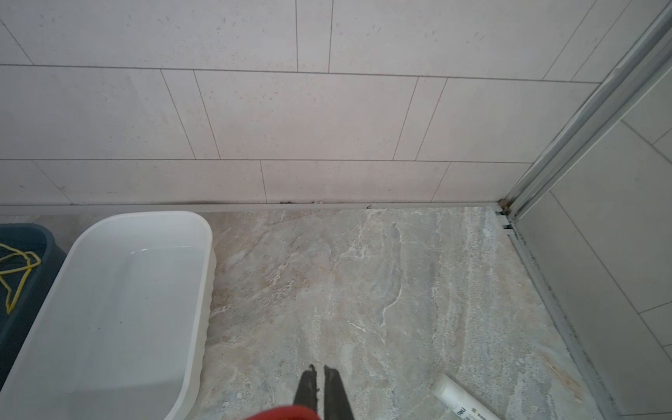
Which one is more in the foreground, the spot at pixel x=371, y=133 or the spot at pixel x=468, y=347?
the spot at pixel x=468, y=347
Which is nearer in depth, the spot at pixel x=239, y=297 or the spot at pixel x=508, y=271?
the spot at pixel x=239, y=297
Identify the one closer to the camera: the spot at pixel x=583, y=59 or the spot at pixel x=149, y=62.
the spot at pixel x=149, y=62
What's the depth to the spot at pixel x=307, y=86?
around 34.1 cm
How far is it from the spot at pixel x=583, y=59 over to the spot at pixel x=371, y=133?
around 25.8 cm
